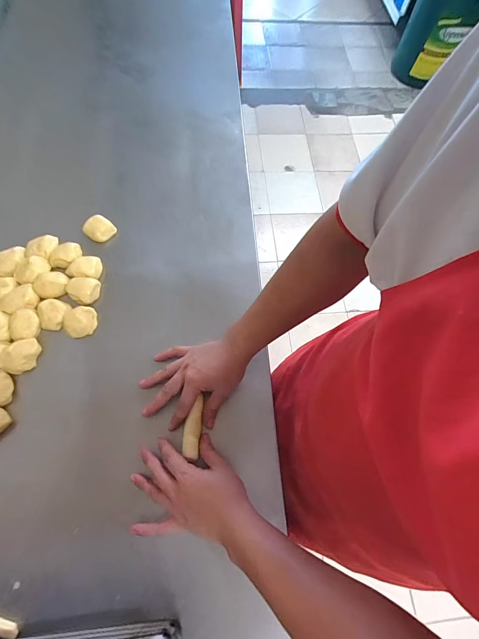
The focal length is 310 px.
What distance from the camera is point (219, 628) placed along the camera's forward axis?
15.16 inches

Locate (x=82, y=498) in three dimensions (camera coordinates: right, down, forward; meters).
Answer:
(-0.230, 0.261, 0.451)

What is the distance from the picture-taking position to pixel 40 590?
1.332ft

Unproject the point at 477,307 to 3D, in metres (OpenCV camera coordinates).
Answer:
(0.125, -0.006, 0.161)

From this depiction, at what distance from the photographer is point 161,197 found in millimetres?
621

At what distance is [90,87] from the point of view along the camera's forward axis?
2.577 ft

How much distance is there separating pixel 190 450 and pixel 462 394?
38.1cm

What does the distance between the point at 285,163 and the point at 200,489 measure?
2103mm

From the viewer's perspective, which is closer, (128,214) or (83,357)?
(83,357)

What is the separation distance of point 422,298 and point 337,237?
151 mm

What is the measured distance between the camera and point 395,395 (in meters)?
0.216

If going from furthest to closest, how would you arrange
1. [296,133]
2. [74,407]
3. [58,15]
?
1. [296,133]
2. [58,15]
3. [74,407]

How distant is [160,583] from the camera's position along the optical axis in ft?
1.355

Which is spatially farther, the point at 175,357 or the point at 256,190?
the point at 256,190

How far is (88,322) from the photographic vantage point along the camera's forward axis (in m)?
0.517

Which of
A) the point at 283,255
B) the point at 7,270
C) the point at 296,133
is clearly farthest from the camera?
the point at 296,133

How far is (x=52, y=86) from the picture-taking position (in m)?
0.788

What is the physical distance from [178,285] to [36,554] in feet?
1.446

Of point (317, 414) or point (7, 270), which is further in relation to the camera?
point (7, 270)

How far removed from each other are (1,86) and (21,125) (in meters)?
0.152

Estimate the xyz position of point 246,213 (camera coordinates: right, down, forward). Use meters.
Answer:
(0.016, -0.223, 0.650)

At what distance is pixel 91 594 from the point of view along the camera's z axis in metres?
0.407

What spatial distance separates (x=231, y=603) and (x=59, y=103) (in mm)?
1076
